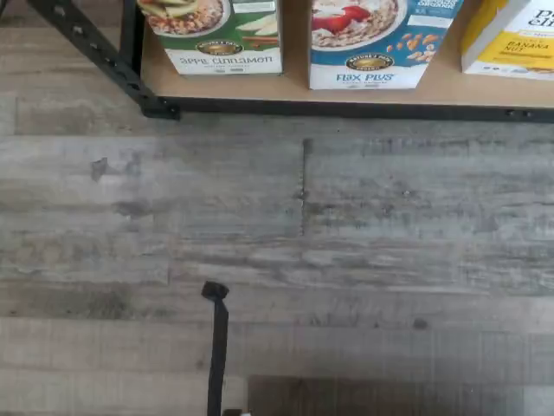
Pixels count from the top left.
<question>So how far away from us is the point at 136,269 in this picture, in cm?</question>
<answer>70.4 cm</answer>
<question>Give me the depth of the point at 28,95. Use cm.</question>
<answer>73.0 cm</answer>
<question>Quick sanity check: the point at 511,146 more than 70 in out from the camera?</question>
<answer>No</answer>
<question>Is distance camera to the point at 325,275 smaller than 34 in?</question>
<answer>Yes</answer>
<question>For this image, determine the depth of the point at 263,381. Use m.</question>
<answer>0.685 m</answer>
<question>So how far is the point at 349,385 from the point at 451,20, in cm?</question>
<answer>45.0 cm</answer>
